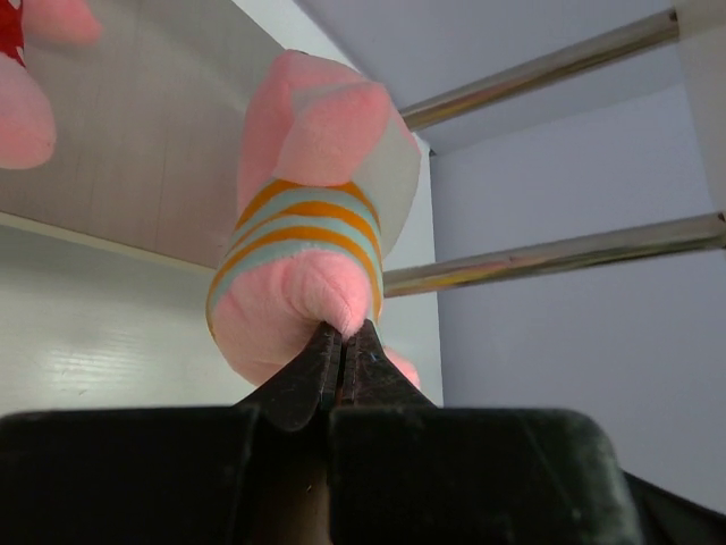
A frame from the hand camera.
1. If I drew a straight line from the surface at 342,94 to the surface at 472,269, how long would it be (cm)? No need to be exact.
about 21 cm
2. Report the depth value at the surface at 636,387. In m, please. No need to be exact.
about 0.60 m
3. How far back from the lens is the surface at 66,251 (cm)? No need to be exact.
about 25 cm
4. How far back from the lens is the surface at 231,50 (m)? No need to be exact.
about 0.30 m
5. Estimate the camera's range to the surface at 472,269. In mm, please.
about 352 mm
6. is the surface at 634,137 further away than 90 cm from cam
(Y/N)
N
